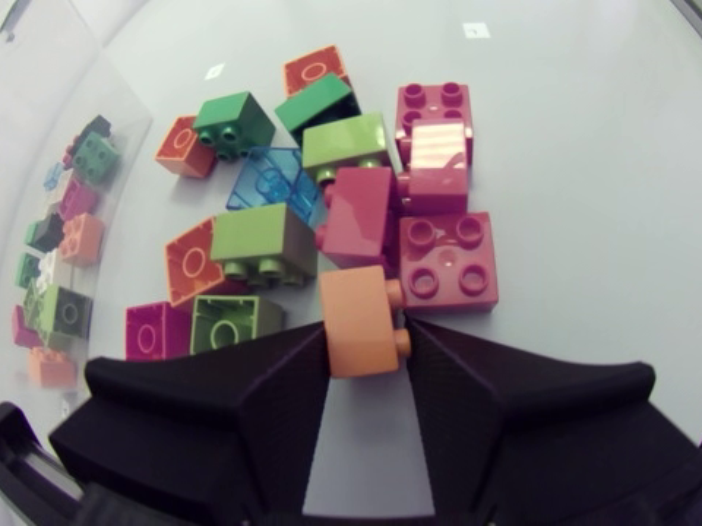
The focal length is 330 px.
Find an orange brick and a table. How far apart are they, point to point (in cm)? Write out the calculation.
Orange brick: pixel (360, 325), depth ≈ 9.1 cm
Table: pixel (617, 219), depth ≈ 11.2 cm
Difference across the image ≈ 11.2 cm
Depth difference = 11.2 - 9.1 = 2.1 cm
Total distance = √(difference across the image² + depth difference²) = √(11.2² + 2.1²) = 11.4 cm
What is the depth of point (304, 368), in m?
0.07
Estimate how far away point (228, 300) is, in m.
0.11
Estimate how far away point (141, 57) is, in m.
0.30
